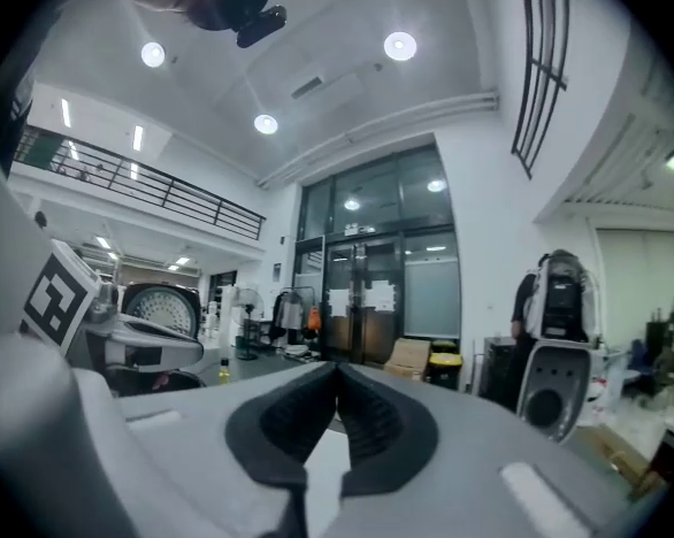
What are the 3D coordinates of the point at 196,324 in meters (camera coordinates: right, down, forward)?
(-0.470, 0.179, 0.467)

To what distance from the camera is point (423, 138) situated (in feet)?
9.31

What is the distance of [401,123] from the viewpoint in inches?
111.02

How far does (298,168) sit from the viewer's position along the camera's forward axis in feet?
13.77

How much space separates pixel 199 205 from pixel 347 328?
4.26m

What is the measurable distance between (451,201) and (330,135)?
2.97 m

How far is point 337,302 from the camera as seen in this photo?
3.40 metres

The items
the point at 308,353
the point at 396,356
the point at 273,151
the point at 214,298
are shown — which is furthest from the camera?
the point at 214,298

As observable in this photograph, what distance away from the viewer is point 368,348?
9.464ft

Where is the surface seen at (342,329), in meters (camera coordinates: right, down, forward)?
(0.099, 1.171, 3.233)

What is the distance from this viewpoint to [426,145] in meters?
3.00

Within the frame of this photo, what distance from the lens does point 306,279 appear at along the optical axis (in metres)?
4.01

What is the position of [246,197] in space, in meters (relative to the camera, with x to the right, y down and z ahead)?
(-2.561, -2.068, 4.463)

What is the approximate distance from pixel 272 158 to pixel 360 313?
14.767ft

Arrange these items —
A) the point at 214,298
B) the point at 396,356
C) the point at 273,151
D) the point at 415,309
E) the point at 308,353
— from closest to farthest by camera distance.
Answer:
the point at 396,356 < the point at 415,309 < the point at 308,353 < the point at 273,151 < the point at 214,298

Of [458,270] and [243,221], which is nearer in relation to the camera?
[458,270]

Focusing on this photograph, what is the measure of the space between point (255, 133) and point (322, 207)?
242.2 cm

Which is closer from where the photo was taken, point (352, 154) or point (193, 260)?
point (352, 154)

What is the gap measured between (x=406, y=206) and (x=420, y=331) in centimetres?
225.8

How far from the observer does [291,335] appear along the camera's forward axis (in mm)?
3854

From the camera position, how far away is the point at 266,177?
4587 millimetres

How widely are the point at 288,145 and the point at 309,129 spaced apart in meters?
0.73

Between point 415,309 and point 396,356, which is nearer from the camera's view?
point 396,356
